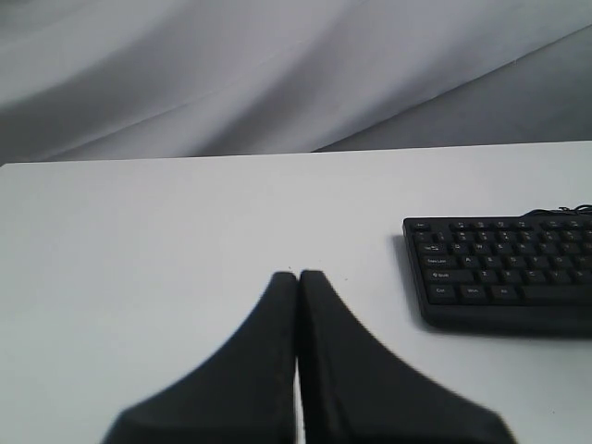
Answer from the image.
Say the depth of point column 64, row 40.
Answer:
70.6 centimeters
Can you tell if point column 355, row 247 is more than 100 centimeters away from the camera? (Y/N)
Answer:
N
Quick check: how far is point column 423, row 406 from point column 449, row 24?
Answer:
83.9 centimeters
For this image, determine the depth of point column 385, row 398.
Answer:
6.2 centimeters
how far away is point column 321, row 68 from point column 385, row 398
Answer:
79.6 centimeters
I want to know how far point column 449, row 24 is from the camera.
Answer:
78.9 centimeters
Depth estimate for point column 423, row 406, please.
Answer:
5.9 centimeters
